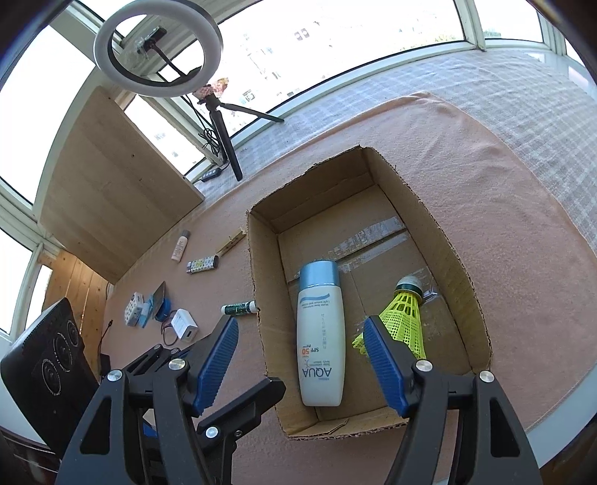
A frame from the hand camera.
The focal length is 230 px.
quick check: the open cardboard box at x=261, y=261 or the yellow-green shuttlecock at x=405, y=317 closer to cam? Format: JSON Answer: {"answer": "yellow-green shuttlecock"}
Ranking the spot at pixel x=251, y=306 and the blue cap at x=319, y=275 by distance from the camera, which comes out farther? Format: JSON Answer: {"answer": "spot at pixel x=251, y=306"}
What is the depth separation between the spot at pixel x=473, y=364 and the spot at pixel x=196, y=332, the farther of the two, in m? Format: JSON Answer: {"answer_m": 0.188}
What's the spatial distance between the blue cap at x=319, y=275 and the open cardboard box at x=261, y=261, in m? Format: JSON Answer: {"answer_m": 0.066}
